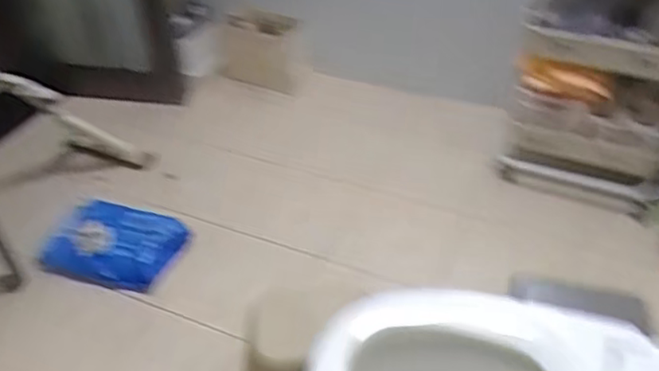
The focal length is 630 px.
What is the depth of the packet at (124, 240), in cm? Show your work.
Edge pixels: (38, 260), (190, 232)
Physical span ≈ 42.5 cm
Apparent span = √((190 - 38)² + (260 - 232)²) = 155 px
Distance = focal length · physical span / apparent span = 630 · 42.5 / 155 = 172.7 cm
